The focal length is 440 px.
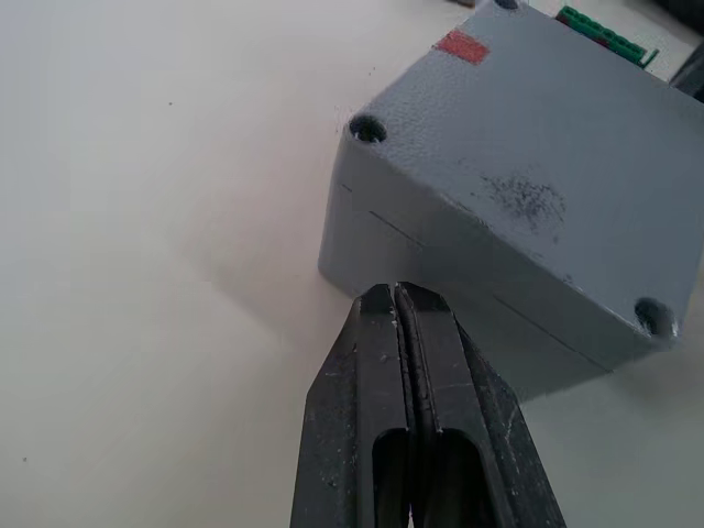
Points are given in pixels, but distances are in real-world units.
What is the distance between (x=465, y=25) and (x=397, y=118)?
42 mm

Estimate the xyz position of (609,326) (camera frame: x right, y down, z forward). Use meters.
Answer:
(0.045, 0.011, 0.076)

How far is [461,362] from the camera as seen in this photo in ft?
0.222

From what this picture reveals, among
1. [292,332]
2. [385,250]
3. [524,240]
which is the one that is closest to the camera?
[524,240]

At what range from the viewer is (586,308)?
7.6cm

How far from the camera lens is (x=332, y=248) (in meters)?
0.110

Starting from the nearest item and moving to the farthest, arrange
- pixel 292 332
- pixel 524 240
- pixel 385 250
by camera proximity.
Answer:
pixel 524 240
pixel 385 250
pixel 292 332

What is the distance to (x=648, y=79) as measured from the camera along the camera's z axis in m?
0.112

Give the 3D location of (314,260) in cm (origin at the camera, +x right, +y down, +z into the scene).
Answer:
(-1.2, -0.1, 13.0)

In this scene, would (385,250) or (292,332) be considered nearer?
(385,250)

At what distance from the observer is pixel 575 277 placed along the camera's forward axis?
7.6cm

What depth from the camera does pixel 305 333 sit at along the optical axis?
0.120 metres

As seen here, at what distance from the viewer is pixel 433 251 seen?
0.089 m

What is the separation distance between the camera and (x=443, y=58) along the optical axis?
10.0cm

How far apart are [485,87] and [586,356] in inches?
2.43

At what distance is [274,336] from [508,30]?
102mm

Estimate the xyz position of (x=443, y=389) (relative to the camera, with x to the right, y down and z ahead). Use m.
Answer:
(0.013, 0.018, 0.061)

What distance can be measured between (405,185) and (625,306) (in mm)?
44

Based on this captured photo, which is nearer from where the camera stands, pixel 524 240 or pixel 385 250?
pixel 524 240

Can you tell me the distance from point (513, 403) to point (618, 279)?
3.3cm

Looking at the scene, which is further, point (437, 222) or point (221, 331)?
point (221, 331)

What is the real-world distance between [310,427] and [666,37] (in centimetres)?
29.2

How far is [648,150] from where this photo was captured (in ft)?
0.320
